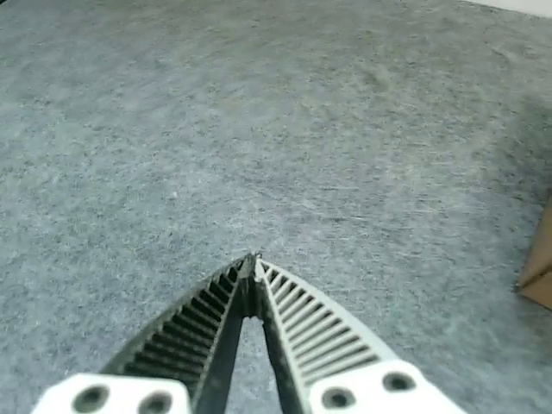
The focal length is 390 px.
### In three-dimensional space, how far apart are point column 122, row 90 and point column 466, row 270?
29.5 centimetres

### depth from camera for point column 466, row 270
22.8 centimetres

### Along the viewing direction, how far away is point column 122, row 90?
33.1 centimetres

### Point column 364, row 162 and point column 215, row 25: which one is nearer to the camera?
point column 364, row 162

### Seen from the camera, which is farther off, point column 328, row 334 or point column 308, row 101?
point column 308, row 101

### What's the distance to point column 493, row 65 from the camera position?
33.5 centimetres

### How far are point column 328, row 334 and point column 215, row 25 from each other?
36.4 centimetres

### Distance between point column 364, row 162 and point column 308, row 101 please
7.6 centimetres

